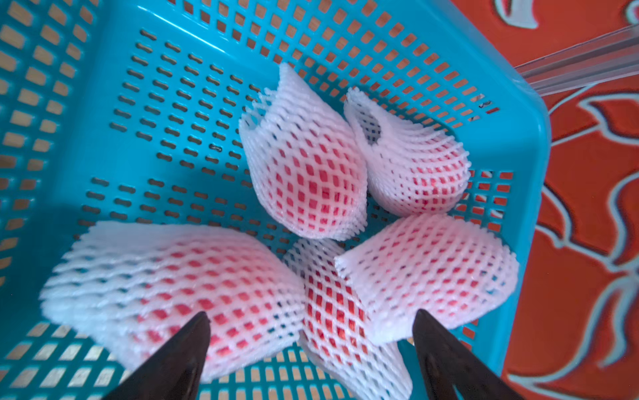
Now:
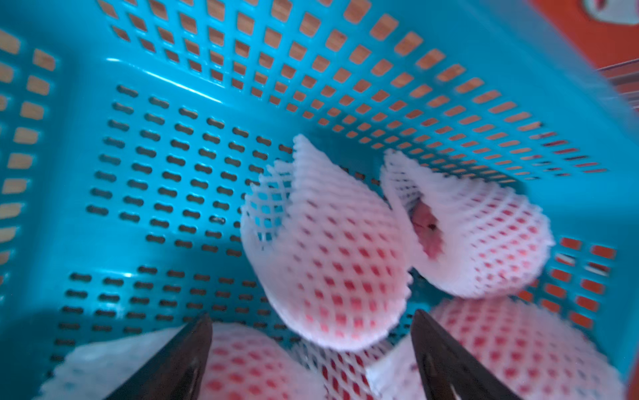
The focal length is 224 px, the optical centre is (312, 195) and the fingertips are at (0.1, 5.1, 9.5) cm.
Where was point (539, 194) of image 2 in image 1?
[465, 137]
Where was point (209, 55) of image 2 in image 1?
[218, 6]
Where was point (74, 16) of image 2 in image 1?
out of view
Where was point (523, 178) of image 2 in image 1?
[452, 124]
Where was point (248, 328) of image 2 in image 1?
[240, 233]
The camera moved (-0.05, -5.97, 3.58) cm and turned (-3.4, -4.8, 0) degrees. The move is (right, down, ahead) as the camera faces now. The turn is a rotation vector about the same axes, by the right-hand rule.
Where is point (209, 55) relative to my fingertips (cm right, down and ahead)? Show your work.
Same point in image 1: (218, 6)
Lens distortion: small, but non-square pixels can throw off triangulation
Depth by eye ≈ 10.5 cm
Right of the camera ≈ -4.8 cm
Down from the camera ≈ -6.1 cm
Offset = (right, down, depth) - fingertips = (-4.8, -6.1, 10.5) - (0.1, 5.1, 9.5) = (-4.9, -11.2, 1.0) cm
Between the fingers? no
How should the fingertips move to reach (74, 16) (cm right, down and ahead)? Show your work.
Same point in image 1: out of view, so can't triangulate
Depth by eye ≈ 9.2 cm
Right of the camera ≈ -9.8 cm
Down from the camera ≈ -6.8 cm
Offset = (right, down, depth) - fingertips = (-9.8, -6.8, 9.2) - (0.1, 5.1, 9.5) = (-9.9, -11.9, -0.3) cm
Between the fingers? no
